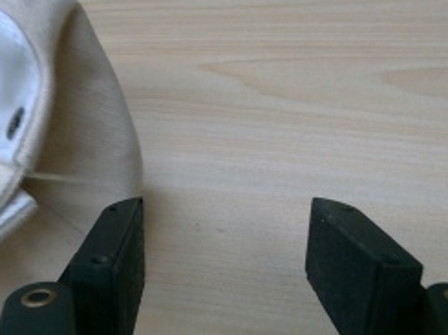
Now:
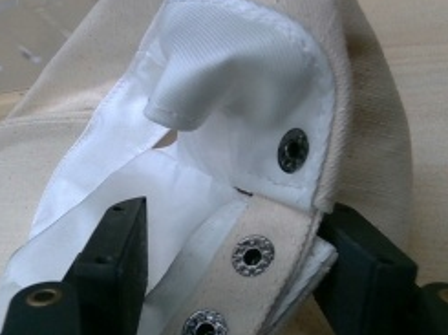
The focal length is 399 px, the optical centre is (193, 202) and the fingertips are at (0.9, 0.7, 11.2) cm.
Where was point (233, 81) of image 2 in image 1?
out of view
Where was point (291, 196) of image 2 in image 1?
[5, 155]
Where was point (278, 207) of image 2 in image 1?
out of view
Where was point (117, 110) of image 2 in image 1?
out of view
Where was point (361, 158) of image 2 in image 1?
[100, 160]
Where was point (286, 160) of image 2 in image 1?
[10, 130]
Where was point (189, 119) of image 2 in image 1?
out of view
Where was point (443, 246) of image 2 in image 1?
[170, 248]
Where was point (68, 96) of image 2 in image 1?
out of view
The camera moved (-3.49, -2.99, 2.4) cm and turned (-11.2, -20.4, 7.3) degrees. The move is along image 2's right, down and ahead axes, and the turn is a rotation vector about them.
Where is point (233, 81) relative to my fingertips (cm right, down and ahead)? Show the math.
Match in image 1: out of view, so can't triangulate
Depth by eye ≈ 9.4 cm
Right of the camera = (x − centre x) × depth / focal length = (233 − 193) × 9.4 / 399 = 0.9 cm
Down from the camera = (y − centre y) × depth / focal length = (81 − 202) × 9.4 / 399 = -2.9 cm
Offset = (right, down, depth) − fingertips = (0.9, -2.9, 9.4) − (0.9, 0.7, 11.2) = (0.0, -3.6, -1.8) cm
Between the fingers? no
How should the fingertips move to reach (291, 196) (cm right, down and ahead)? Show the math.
Match in image 1: (5, 155)
Lens distortion: small
Without the rotation = (5, 155) rotated by (11.2, 20.4, -7.3) degrees = (147, 96)
Disparity in x = 147 − 291 = -144 px
Pixels from centre = 147 − 193 = -46 px
Depth = (focal length × move right − pixels from centre × move ahead) / disparity = (399 × (-3.49) − (-46) × 2.4) / (-144) = (-1392.51 − (-110.4)) / (-144) = -1282.11 / (-144) = 8.9 cm
Right of the camera = (x − centre x) × depth / focal length = (291 − 193) × 8.9 / 399 = 2.2 cm
Down from the camera = (y − centre y) × depth / focal length = (196 − 202) × 8.9 / 399 = -0.1 cm
Offset = (right, down, depth) − fingertips = (2.2, -0.1, 8.9) − (0.9, 0.7, 11.2) = (1.3, -0.8, -2.3) cm
Between the fingers? maybe
